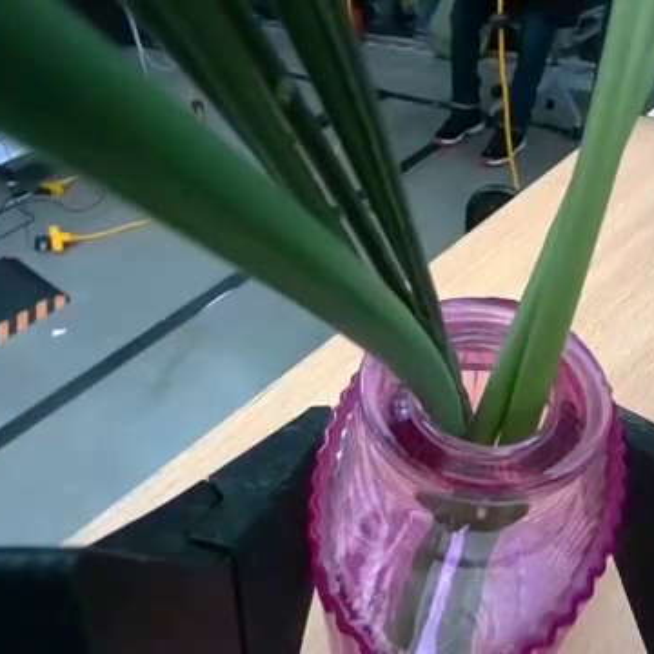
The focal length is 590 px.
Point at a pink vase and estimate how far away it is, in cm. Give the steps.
Pixel: (462, 527)
Edges: (313, 495), (624, 495)
Size in pixels = 624 - 313 = 311 px
True size: about 4.4 cm
Depth = focal length * true size / size in pixels = 590 * 4.4 / 311 = 8.3 cm
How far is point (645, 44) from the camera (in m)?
0.066
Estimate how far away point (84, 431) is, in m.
1.506
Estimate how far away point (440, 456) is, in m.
0.080
